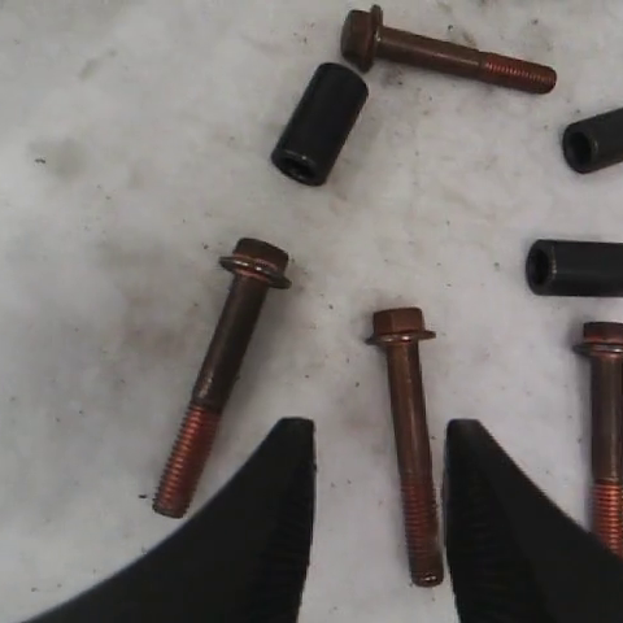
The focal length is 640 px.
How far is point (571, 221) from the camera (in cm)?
21.3
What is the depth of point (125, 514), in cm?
16.3
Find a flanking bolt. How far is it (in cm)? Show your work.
Pixel: (221, 377)
Edge pixels: (192, 500), (263, 241)
Apparent size = √((263 - 192)² + (500 - 241)²) = 269 px
Actual size ≈ 6.9 cm
Depth = focal length × actual size / apparent size = 640 × 6.9 / 269 = 16.4 cm
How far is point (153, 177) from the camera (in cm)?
18.5
